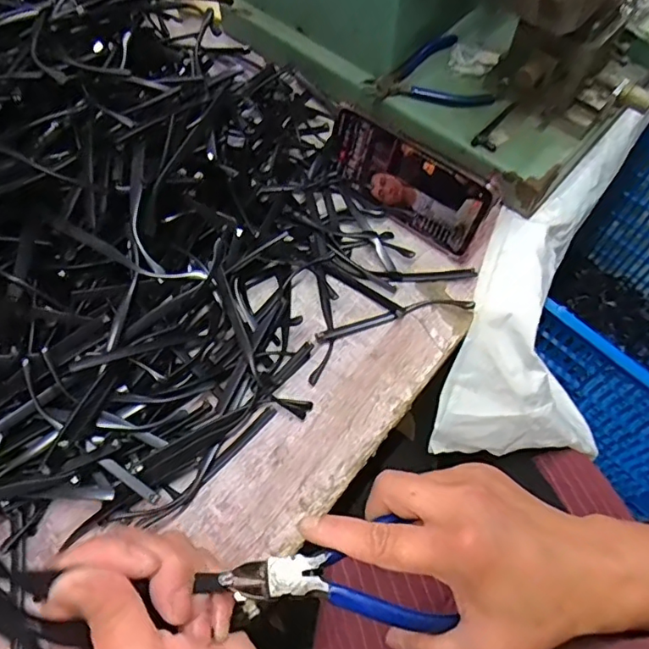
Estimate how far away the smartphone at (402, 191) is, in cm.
48.0
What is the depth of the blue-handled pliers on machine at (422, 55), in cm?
52.7
